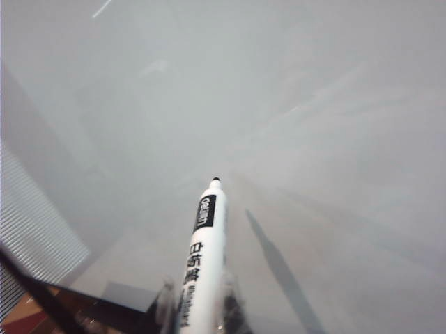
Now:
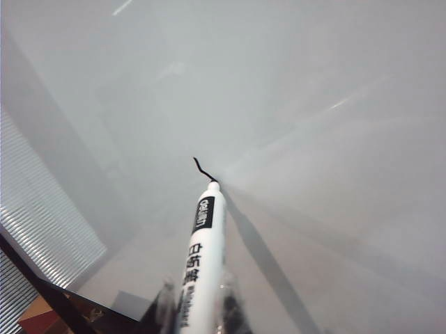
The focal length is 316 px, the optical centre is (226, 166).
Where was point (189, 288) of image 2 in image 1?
on the gripper
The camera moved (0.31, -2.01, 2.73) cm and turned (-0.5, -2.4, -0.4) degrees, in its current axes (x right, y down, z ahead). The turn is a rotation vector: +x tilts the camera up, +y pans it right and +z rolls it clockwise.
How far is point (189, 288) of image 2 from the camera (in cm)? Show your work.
Match in image 1: it moves with the camera, so can't triangulate
Depth by eye ≈ 10.4 cm
